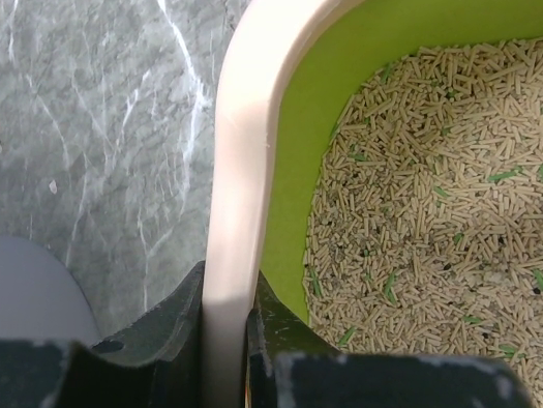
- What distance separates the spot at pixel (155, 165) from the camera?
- about 273 millimeters
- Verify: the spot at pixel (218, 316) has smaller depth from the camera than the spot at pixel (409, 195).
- yep
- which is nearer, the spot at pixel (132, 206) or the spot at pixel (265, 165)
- the spot at pixel (265, 165)
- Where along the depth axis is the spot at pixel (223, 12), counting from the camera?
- about 250 millimeters
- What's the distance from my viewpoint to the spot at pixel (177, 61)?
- about 263 millimeters
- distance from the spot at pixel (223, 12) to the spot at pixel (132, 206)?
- about 140 millimeters
